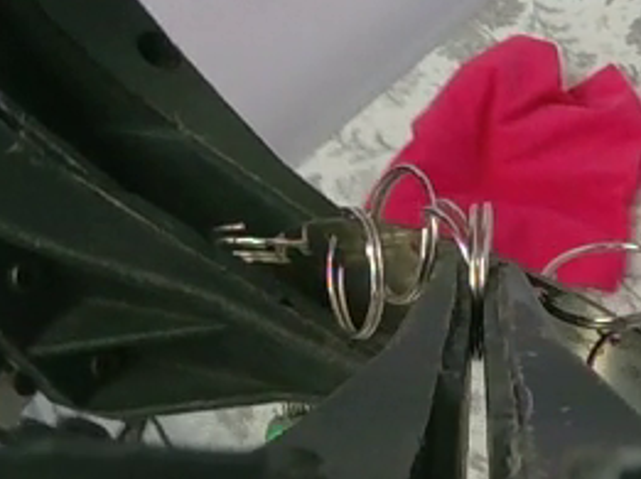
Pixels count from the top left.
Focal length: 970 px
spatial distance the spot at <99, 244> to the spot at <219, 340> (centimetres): 3.4
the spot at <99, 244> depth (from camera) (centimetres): 18.5
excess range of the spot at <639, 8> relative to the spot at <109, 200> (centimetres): 53.3
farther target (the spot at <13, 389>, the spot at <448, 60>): spot at <448, 60>
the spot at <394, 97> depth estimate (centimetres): 81.1
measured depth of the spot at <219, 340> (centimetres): 20.4
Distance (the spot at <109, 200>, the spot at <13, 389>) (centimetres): 6.2
